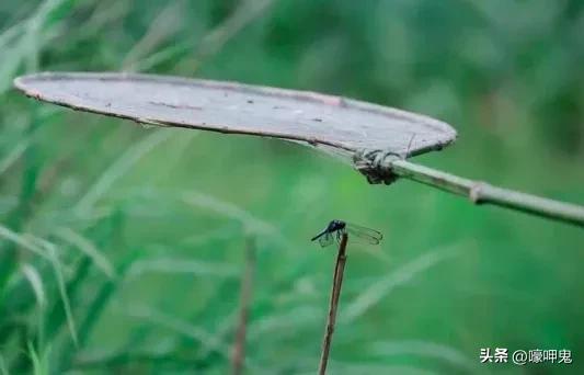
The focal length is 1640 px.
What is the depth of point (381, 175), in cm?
88.9
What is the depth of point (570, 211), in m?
0.782
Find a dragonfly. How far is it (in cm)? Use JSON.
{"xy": [348, 229], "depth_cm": 108.4}
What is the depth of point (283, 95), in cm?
114.0
